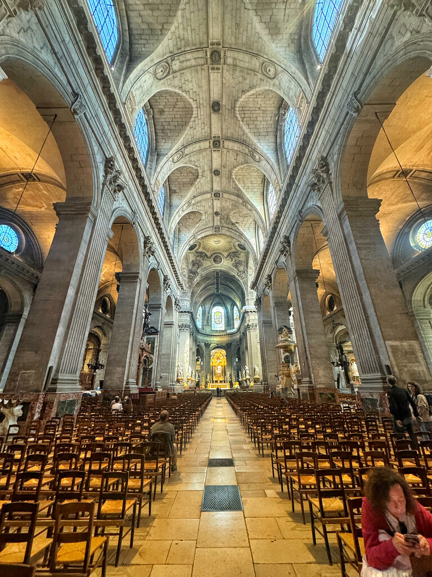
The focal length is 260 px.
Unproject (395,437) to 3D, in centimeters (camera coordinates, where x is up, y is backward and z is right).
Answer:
(-261, -457, 314)

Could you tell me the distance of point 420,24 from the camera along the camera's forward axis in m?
5.80

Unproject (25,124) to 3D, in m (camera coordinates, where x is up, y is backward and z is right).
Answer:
(6.01, -9.54, -7.00)

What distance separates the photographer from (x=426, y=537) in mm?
1440

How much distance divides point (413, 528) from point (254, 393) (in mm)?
22984

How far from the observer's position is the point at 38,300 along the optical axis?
784 cm

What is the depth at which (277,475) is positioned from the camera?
432 cm

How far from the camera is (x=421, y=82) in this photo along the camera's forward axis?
8.72m

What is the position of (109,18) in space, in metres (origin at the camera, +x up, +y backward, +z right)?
(11.65, -11.25, -4.58)

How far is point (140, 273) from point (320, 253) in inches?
529

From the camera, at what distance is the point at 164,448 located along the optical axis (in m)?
4.32

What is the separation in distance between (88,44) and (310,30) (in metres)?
9.97

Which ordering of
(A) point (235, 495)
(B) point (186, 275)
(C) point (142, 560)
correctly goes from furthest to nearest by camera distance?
(B) point (186, 275) > (A) point (235, 495) > (C) point (142, 560)

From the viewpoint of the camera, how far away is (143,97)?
43.8 ft

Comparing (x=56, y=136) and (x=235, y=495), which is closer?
(x=235, y=495)

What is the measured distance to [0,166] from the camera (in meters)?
12.4

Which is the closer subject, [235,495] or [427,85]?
[235,495]

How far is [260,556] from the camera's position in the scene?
2232mm

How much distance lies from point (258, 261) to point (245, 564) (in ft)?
77.5

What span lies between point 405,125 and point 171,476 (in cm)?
1333

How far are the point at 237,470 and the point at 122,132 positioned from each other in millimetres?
13034

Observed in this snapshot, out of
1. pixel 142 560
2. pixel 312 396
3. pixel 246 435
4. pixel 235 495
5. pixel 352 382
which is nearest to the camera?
pixel 142 560

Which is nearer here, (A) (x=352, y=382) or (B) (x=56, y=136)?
(B) (x=56, y=136)
